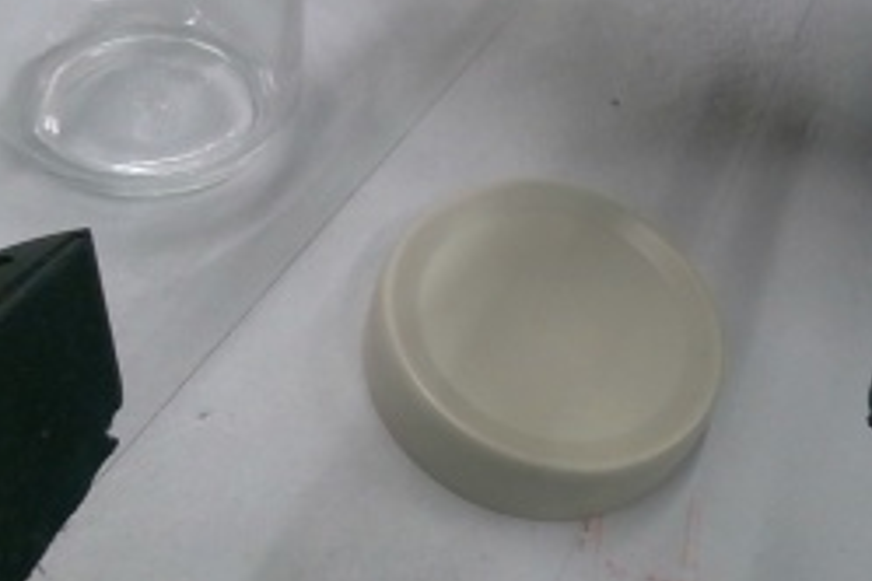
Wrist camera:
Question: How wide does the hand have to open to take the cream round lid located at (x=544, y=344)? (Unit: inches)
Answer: 3.2 inches

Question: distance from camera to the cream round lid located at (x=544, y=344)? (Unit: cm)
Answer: 17.0 centimeters

